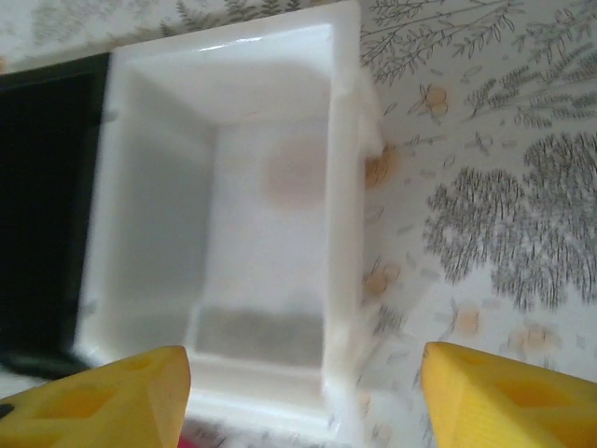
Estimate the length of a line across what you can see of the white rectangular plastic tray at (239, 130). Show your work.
Real size ≈ 18.6 cm
Edge pixels: (215, 419), (245, 23)
Size in the image = √((245 - 215)² + (419 - 23)²) = 397 px
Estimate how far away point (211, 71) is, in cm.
17.4
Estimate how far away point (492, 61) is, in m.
0.19
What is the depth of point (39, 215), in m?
0.24
